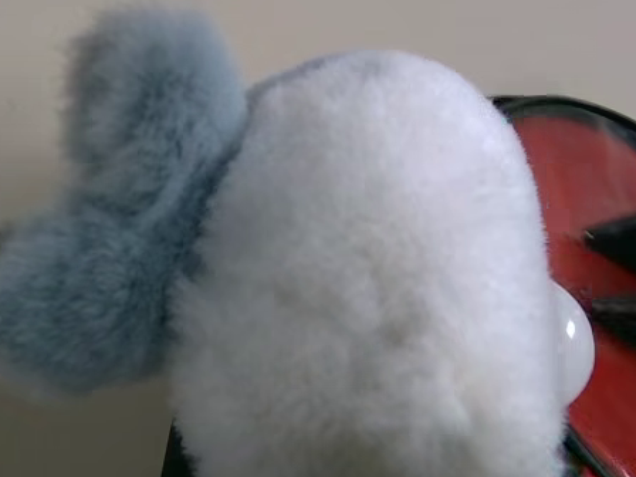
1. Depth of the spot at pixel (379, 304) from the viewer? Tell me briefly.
Approximately 7.2 centimetres.
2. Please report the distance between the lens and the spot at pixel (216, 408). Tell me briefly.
The spot at pixel (216, 408) sits about 7.4 centimetres away.
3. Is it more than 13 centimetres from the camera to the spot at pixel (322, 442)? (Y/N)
N
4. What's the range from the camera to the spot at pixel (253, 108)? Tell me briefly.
Estimated at 8.0 centimetres.
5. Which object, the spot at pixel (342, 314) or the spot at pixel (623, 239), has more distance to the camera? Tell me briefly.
The spot at pixel (623, 239) is further.
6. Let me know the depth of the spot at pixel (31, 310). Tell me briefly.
Around 6.4 centimetres.
